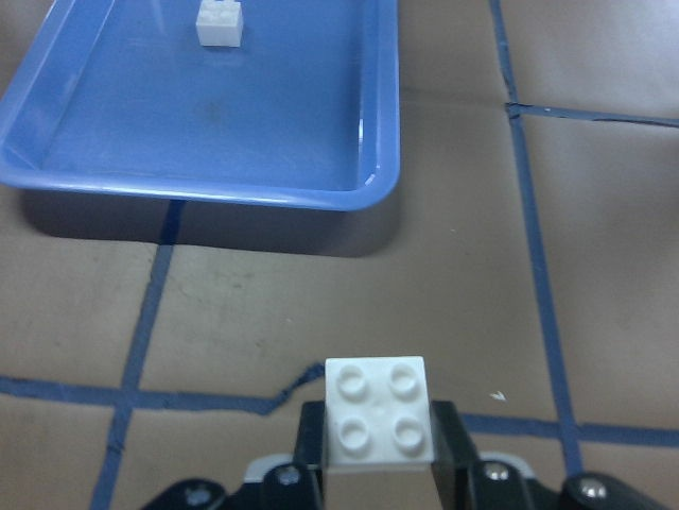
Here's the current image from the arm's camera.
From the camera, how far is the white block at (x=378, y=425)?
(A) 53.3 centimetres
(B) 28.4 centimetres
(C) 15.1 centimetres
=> (C)
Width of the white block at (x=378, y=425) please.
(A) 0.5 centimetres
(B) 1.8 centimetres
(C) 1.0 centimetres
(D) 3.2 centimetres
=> (D)
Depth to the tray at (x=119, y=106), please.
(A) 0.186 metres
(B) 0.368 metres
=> (B)
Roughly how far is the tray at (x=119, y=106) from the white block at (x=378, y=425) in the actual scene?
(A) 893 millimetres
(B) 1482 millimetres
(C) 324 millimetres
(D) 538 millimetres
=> (C)
